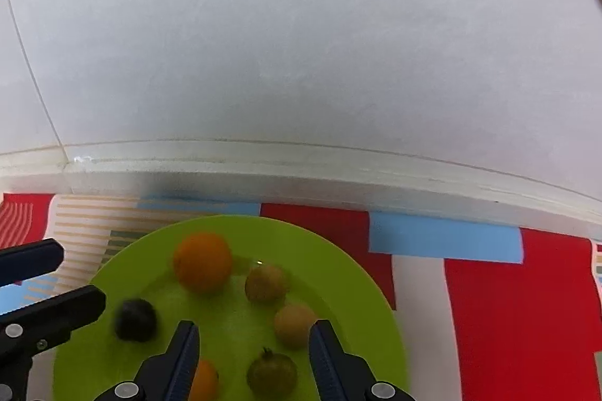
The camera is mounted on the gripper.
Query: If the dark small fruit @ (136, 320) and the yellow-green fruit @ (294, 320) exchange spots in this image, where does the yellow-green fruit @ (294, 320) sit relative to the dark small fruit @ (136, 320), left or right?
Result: Left.
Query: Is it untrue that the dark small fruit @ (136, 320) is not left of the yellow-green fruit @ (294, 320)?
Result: Yes.
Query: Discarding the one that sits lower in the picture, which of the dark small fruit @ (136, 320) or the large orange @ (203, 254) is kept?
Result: The large orange.
